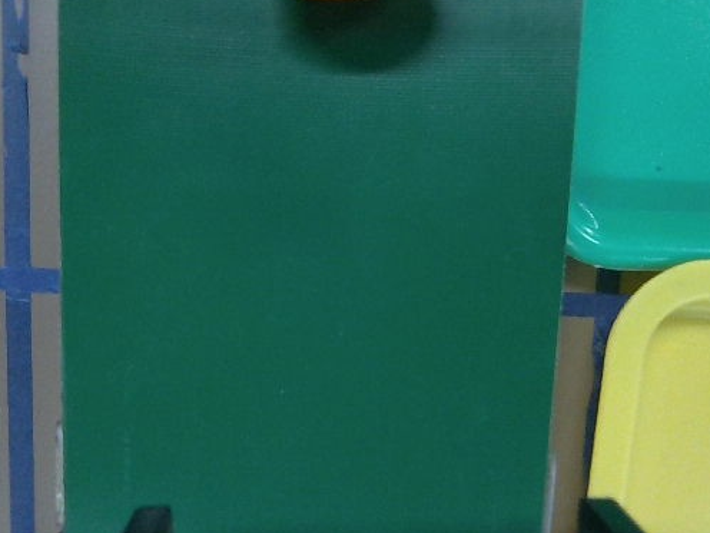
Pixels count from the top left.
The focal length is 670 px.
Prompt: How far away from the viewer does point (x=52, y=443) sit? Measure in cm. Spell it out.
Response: twenty-seven centimetres

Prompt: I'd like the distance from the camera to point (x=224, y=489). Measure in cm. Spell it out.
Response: twenty centimetres

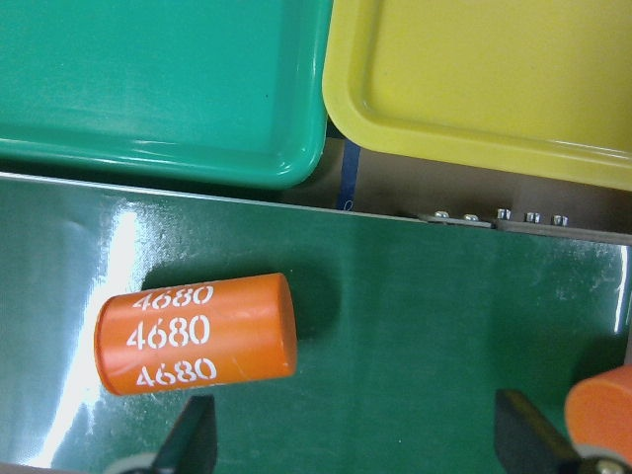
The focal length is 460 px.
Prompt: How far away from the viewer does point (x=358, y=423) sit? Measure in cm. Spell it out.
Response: twenty-three centimetres

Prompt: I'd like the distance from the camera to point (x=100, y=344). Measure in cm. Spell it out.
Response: twenty centimetres

